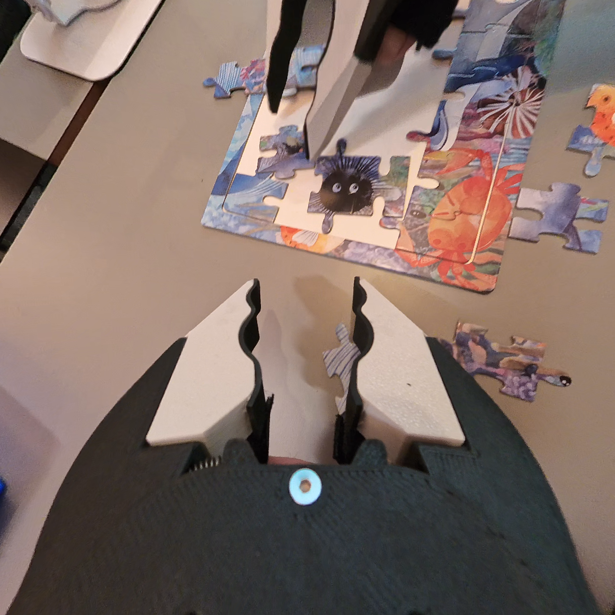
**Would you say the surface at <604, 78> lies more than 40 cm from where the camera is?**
Nope.

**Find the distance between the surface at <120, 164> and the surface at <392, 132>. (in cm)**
Around 24.2 cm.

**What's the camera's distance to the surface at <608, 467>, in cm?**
Around 13.5 cm.

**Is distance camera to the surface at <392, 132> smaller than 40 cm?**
Yep.

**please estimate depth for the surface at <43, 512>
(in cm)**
Around 19.7 cm.

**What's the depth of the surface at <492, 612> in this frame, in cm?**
Around 3.6 cm.

